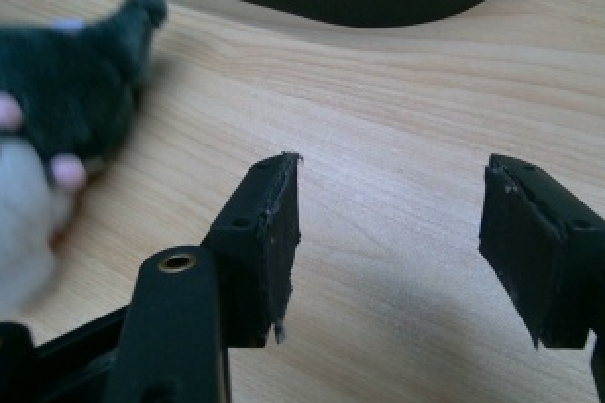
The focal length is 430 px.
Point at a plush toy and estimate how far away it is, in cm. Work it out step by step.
Position in the image: (38, 81)
Edges: (40, 290), (52, 27)
Size in the image = √((52 - 40)² + (290 - 27)²) = 263 px
Physical size ≈ 9.2 cm
Depth = focal length · physical size / size in the image = 430 · 9.2 / 263 = 15.0 cm
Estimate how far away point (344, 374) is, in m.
0.12
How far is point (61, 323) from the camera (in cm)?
13.6
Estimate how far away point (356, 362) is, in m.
0.12
